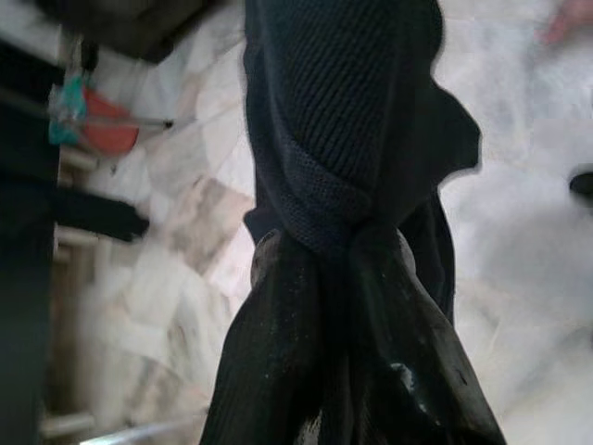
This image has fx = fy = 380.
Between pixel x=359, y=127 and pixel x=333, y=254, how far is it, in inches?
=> roughly 1.0 in
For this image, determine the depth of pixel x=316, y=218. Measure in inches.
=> roughly 2.9 in
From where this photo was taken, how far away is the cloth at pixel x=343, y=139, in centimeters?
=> roughly 7.1 cm
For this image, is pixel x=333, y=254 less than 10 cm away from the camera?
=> yep
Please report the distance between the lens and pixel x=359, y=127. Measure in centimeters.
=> roughly 7.1 cm
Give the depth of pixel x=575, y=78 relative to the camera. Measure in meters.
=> roughly 0.749 m
